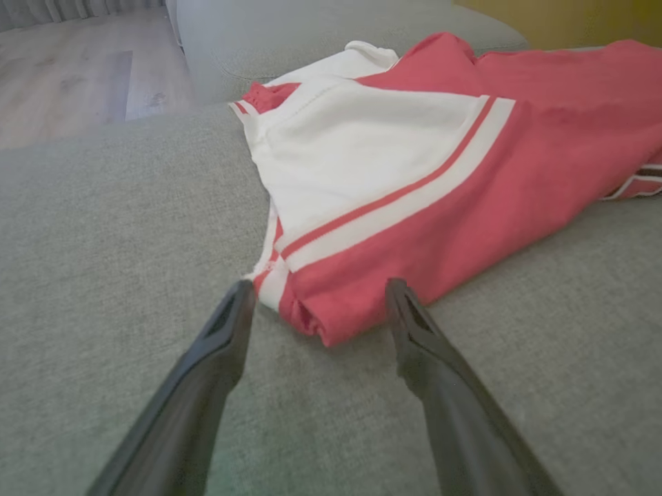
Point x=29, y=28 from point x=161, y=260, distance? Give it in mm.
3549 mm
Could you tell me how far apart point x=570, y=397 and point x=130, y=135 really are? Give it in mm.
282 mm
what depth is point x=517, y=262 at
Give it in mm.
138 mm
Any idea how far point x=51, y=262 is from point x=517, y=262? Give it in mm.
197 mm
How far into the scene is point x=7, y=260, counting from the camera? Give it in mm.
140 mm
